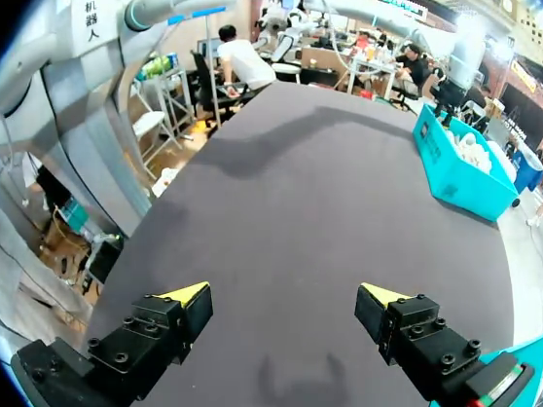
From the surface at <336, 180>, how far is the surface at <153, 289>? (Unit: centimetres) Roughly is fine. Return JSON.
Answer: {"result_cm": 44}
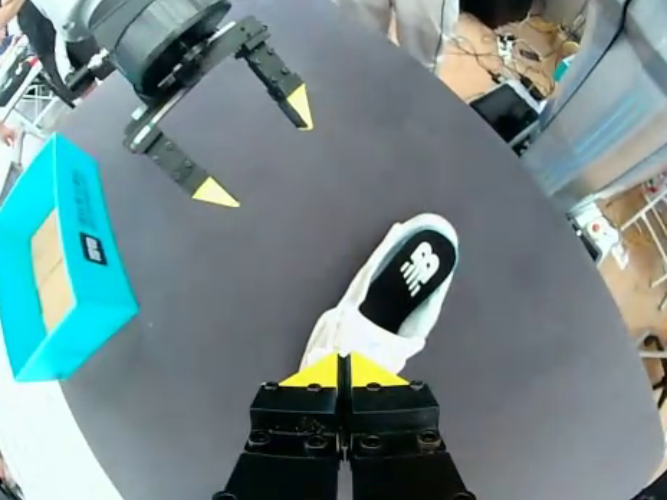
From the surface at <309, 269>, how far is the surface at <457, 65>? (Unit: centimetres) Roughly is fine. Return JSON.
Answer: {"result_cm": 157}
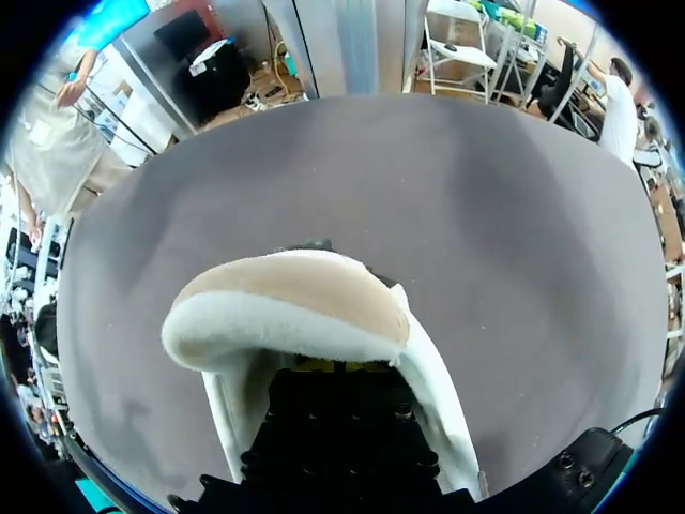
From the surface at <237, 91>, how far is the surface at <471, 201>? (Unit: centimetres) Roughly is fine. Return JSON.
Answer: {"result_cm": 204}
